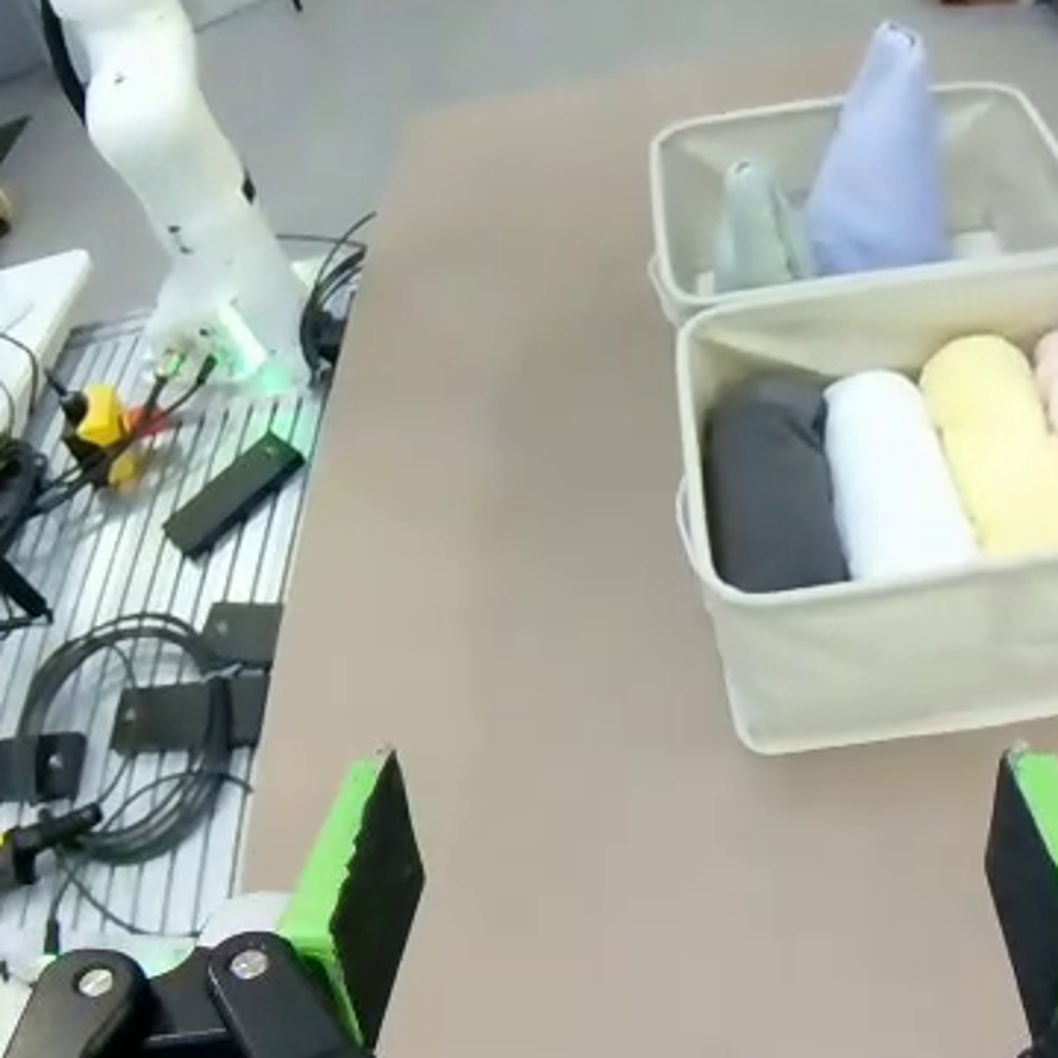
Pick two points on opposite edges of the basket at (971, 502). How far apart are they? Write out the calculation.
Actual size ≈ 26.4 cm
Opposite edges: (942, 269), (1000, 724)
Size in pixels = √((1000 - 942)² + (724 - 269)²) = 459 px
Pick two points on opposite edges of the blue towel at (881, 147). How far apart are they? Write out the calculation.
Actual size ≈ 8.0 cm
Opposite edges: (825, 152), (940, 143)
Size in pixels = √((940 - 825)² + (152 - 143)²) = 115 px
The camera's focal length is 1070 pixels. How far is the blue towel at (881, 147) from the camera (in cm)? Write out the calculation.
Depth = focal length × actual size / size in pixels = 1070 × 8.0 / 115 = 74.4 cm
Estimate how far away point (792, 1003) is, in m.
0.488
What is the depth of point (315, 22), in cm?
371.4
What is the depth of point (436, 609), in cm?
68.2
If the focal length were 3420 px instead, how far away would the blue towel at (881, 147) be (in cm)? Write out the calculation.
Depth = focal length × actual size / size in pixels = 3420 × 8.0 / 115 = 237.9 cm
